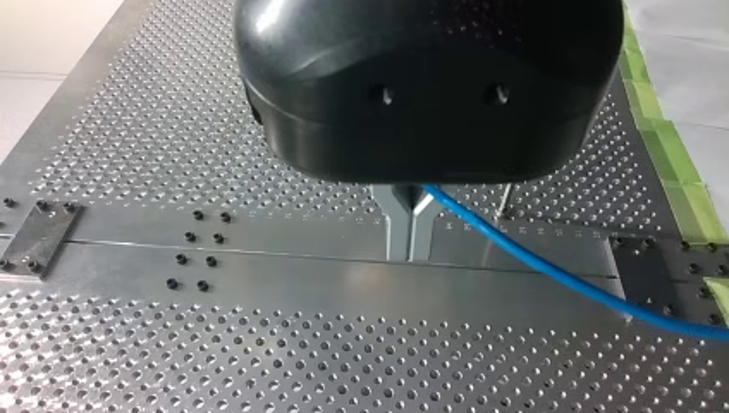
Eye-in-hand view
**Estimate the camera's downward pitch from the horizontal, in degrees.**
48 degrees

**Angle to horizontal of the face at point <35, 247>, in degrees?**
2 degrees

